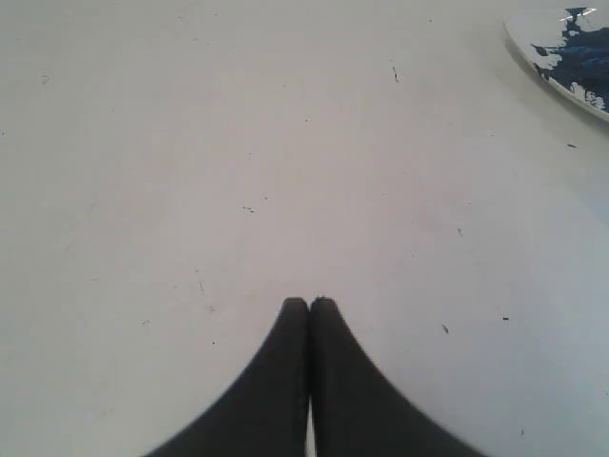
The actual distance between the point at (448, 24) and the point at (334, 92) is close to 22 cm.
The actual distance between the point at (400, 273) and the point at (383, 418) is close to 21 cm.
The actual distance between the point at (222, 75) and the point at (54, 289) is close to 26 cm.
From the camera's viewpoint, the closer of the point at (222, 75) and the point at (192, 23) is the point at (222, 75).
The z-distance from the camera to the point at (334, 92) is 43 cm.
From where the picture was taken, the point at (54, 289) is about 26 cm away.
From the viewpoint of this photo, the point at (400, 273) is 27 cm away.
